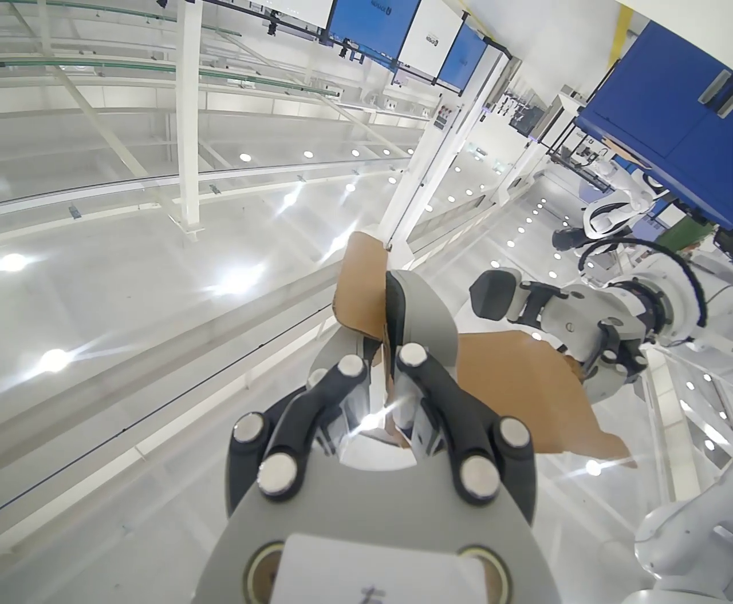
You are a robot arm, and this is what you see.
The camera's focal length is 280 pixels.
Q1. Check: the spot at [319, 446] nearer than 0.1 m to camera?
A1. Yes

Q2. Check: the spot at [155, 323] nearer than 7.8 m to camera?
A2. Yes

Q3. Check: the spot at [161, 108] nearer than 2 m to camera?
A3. No

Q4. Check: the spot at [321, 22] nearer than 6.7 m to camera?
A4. Yes

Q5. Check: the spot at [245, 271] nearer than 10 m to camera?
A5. Yes

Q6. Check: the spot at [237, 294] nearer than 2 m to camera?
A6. No

